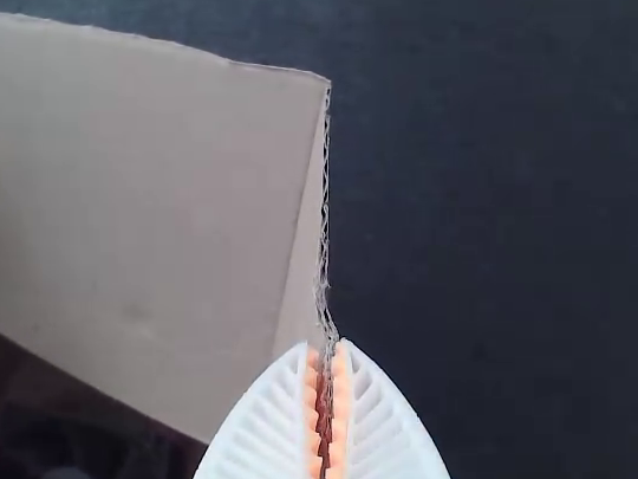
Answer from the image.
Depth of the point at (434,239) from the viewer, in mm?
324
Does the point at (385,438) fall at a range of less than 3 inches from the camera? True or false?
false
